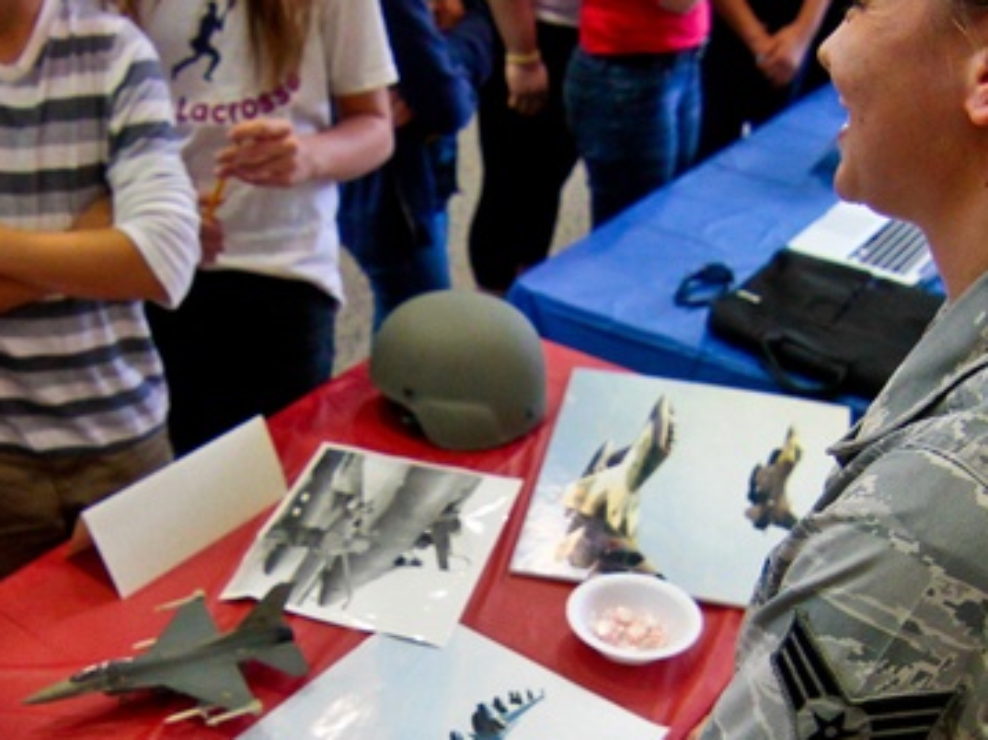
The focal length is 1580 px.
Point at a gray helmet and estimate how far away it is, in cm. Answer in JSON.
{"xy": [462, 368], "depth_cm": 166.0}
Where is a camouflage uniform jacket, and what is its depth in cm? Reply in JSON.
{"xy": [928, 735], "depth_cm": 85.9}
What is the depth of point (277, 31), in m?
1.77
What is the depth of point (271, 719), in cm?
136.2
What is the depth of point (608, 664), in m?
1.43
